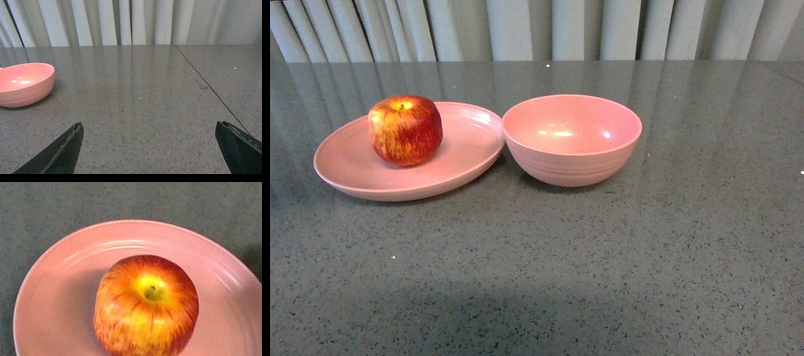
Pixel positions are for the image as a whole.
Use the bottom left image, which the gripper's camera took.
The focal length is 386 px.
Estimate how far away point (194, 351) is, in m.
0.28
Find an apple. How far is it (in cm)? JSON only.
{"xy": [146, 309], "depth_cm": 23.4}
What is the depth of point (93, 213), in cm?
40.6
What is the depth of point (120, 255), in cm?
34.5
